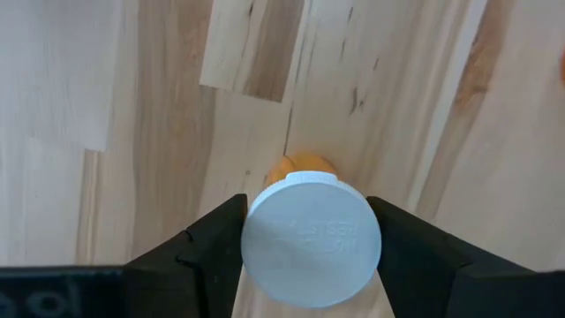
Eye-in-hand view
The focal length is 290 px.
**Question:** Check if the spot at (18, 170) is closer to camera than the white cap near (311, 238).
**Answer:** No

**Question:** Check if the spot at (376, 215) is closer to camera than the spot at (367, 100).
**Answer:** Yes

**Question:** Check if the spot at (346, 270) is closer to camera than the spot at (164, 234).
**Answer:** Yes

